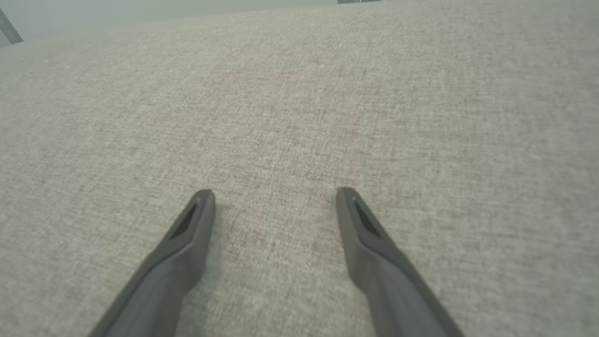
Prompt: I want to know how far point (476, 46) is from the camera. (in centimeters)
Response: 15.7 cm.

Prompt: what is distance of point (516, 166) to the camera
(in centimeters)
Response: 10.3 cm.

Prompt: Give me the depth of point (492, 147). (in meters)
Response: 0.110 m.

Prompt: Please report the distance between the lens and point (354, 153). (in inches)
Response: 4.5 in.

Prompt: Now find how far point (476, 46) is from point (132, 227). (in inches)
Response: 6.8 in.

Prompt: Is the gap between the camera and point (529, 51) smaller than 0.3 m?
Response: Yes.

